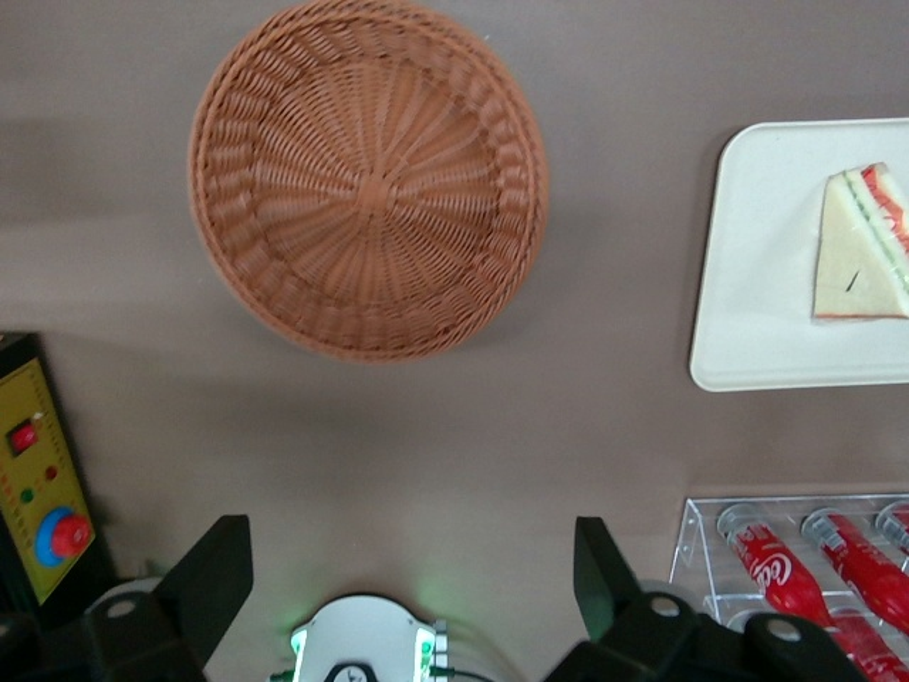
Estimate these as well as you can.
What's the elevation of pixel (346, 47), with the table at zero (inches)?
About 0.9in.
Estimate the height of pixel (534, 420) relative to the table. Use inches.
About 0.0in.
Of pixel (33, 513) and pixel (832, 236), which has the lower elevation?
Pixel (832, 236).
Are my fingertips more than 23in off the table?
No.
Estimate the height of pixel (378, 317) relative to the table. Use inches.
About 0.8in.
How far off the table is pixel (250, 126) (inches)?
About 0.9in.
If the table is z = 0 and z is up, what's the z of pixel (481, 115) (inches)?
About 0.9in.
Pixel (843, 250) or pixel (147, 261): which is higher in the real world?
Pixel (843, 250).
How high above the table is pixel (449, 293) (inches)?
About 0.8in.
